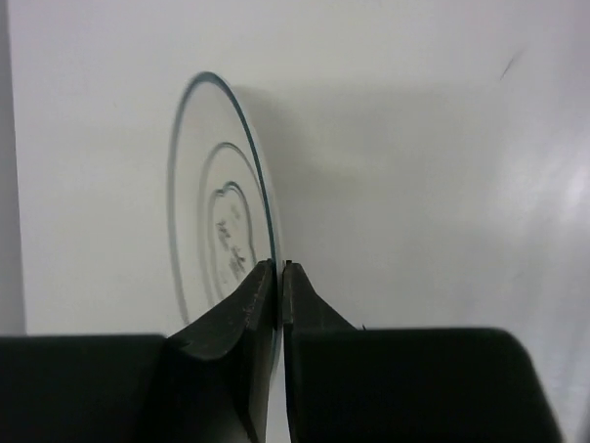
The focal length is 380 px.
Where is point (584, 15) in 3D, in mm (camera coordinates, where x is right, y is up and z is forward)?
(126, 90, 165)

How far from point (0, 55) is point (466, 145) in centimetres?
40.8

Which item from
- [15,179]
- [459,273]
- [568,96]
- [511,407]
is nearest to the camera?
[511,407]

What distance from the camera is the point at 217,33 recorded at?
247 millimetres

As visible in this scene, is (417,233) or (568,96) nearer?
(568,96)

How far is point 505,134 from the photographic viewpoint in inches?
7.24

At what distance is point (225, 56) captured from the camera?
9.71 inches

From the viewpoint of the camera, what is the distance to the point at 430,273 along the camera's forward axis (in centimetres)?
20.9

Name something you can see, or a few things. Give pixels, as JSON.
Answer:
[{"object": "white plate", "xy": [216, 200]}]

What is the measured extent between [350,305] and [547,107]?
144 mm

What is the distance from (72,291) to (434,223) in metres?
0.323

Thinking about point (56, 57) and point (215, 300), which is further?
point (56, 57)

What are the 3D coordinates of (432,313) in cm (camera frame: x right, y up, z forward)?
(7.6, -5.1, 21.1)

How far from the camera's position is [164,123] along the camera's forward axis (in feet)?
0.907

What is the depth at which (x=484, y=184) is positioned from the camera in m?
0.191

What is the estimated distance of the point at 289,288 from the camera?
0.363 feet

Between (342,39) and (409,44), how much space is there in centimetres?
3.8

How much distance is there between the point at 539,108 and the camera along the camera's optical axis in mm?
176
